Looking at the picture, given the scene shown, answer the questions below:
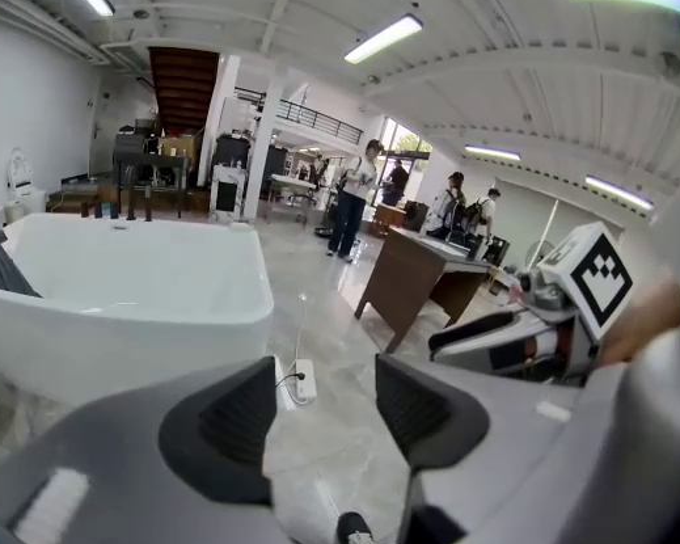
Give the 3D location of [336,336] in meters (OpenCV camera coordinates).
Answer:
(-0.022, 0.424, 1.270)

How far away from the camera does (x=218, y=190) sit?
7.334 ft

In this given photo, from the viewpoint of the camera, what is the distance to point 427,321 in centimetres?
175.4

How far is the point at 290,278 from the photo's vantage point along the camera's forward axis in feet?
5.698

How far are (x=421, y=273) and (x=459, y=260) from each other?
227 millimetres

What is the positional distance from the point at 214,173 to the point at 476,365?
2978 millimetres

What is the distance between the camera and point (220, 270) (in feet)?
2.965

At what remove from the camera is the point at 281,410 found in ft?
2.409

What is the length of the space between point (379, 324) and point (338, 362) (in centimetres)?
54.9

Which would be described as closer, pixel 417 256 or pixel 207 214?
pixel 417 256

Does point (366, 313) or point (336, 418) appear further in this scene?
point (366, 313)

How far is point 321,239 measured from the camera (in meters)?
3.047

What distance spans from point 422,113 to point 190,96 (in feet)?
14.904

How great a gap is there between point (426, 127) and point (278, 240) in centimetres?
409.8

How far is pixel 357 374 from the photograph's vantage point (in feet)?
3.414

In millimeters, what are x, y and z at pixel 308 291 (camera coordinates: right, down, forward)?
(-263, 167, 1639)

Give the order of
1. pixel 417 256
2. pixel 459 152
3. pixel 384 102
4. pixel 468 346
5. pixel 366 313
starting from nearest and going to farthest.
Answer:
pixel 468 346
pixel 417 256
pixel 366 313
pixel 384 102
pixel 459 152

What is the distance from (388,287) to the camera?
4.089ft

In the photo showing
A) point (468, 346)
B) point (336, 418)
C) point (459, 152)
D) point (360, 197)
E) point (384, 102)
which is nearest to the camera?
point (468, 346)

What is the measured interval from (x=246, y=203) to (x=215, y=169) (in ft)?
2.551

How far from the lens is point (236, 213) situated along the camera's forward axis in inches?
98.82

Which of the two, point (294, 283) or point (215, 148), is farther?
point (215, 148)

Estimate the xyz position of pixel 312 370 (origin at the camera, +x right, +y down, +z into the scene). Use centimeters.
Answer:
(-13.3, 50.2, 94.2)
